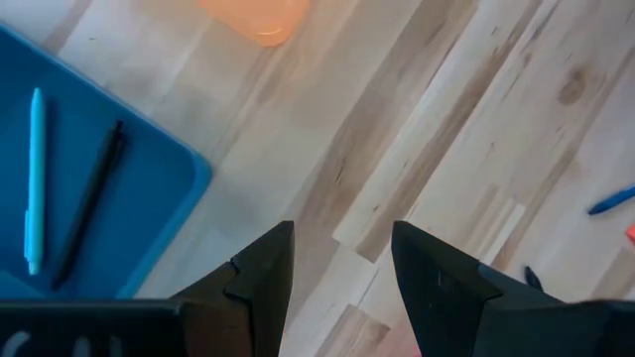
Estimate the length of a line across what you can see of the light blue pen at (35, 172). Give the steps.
Real size ≈ 14.7 cm
Edge pixels: (32, 275), (38, 88)
Size in pixels = √((38 − 32)² + (275 − 88)²) = 187 px
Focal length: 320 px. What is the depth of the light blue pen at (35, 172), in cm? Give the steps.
Distance = focal length × real size ÷ size in pixels = 320 × 14.7 ÷ 187 = 25.2 cm
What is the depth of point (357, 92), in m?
0.271
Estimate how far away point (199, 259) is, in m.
0.269
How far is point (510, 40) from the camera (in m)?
0.276
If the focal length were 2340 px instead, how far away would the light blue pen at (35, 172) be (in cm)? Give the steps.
Distance = focal length × real size ÷ size in pixels = 2340 × 14.7 ÷ 187 = 183.9 cm
